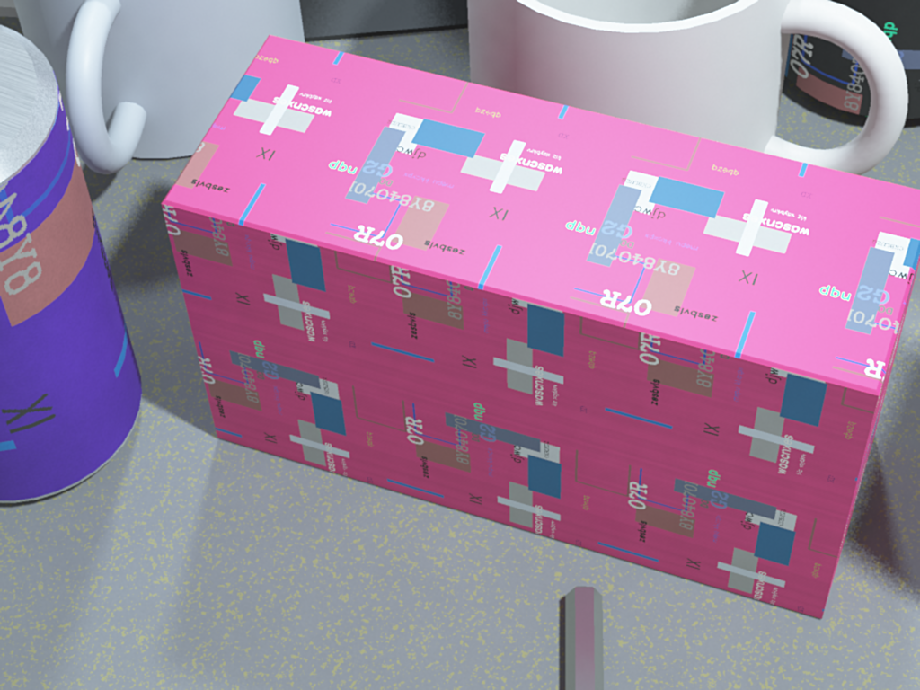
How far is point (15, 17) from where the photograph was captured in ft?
2.004

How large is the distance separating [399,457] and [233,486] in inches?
1.96

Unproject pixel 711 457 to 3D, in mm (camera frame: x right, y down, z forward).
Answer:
(59, 26, 422)

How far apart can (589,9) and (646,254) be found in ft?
0.593

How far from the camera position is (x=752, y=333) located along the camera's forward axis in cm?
39.3

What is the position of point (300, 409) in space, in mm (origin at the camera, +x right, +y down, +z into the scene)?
(-42, 17, 472)

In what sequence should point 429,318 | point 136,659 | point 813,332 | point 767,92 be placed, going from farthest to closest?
point 767,92, point 136,659, point 429,318, point 813,332

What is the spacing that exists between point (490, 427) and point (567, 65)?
10.0cm

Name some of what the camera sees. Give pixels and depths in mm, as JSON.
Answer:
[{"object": "box", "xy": [545, 314], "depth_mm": 403}]

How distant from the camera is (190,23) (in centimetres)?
52.6

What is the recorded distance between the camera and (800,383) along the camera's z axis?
1.277 feet

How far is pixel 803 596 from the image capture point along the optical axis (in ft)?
1.487

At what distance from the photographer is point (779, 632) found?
0.457 m

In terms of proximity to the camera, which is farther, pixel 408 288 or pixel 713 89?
pixel 713 89

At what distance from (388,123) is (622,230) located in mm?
65

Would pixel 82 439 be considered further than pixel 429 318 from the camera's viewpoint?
Yes

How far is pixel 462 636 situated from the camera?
1.508 feet

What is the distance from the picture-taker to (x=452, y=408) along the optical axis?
44.6 centimetres
